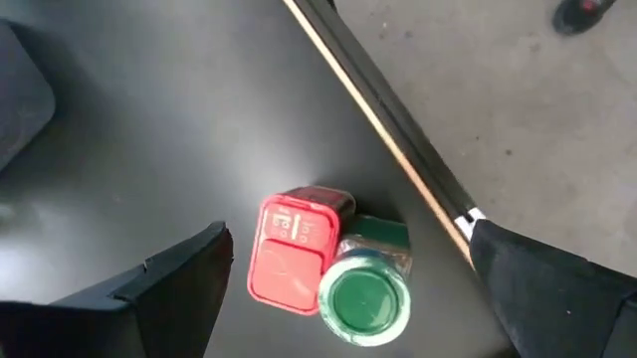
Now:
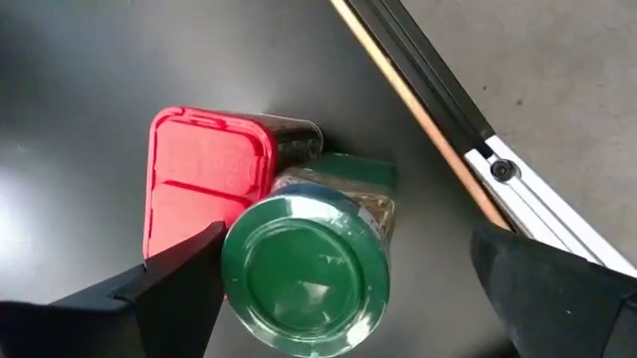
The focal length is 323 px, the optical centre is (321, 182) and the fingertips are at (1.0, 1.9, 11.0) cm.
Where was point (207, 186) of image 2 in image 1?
[298, 244]
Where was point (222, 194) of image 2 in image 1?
[308, 250]
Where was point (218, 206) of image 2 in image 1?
[305, 257]
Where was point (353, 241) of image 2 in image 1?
[392, 279]
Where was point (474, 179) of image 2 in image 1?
[461, 237]
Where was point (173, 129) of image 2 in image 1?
[276, 209]
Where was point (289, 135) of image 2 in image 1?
[342, 208]
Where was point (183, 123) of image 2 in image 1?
[283, 205]
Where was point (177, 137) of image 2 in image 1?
[279, 214]
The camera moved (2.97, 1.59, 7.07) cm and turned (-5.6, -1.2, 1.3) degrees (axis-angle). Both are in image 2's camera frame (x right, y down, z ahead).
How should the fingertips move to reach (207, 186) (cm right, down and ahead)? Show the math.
In image 1: (298, 244)
Lens distortion: small
Without the rotation = (298, 244) rotated by (5.6, 1.2, -1.3) degrees = (306, 212)
Disparity in x = 306 − 207 = 99 px
Pixels from centre = 306 − 321 = -15 px
Depth = (focal length × move right − pixels from centre × move ahead) ÷ disparity = (323 × 2.97 − (-15) × 7.07) ÷ 99 = (959.31 − (-106.05)) ÷ 99 = 1065.36 ÷ 99 = 10.8 cm
Right of the camera = (x − centre x) × depth ÷ focal length = (207 − 321) × 10.8 ÷ 323 = -3.8 cm
Down from the camera = (y − centre y) × depth ÷ focal length = (186 − 182) × 10.8 ÷ 323 = 0.1 cm
Offset = (right, down, depth) − fingertips = (-3.8, 0.1, 10.8) − (1.0, 1.9, 11.0) = (-4.8, -1.8, -0.2) cm
Is that point where the fingertips would close? maybe
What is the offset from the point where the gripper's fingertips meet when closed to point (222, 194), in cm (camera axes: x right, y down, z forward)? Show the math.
In image 1: (308, 250)
Lens distortion: small
Without the rotation = (308, 250) rotated by (5.6, 1.2, -1.3) degrees = (316, 218)
Disparity in x = 316 − 222 = 94 px
Pixels from centre = 316 − 321 = -5 px
Depth = (focal length × move right − pixels from centre × move ahead) ÷ disparity = (323 × 2.97 − (-5) × 7.07) ÷ 94 = (959.31 − (-35.35)) ÷ 94 = 994.66 ÷ 94 = 10.6 cm
Right of the camera = (x − centre x) × depth ÷ focal length = (222 − 321) × 10.6 ÷ 323 = -3.2 cm
Down from the camera = (y − centre y) × depth ÷ focal length = (194 − 182) × 10.6 ÷ 323 = 0.4 cm
Offset = (right, down, depth) − fingertips = (-3.2, 0.4, 10.6) − (1.0, 1.9, 11.0) = (-4.2, -1.5, -0.4) cm
Is that point where the fingertips would close? maybe
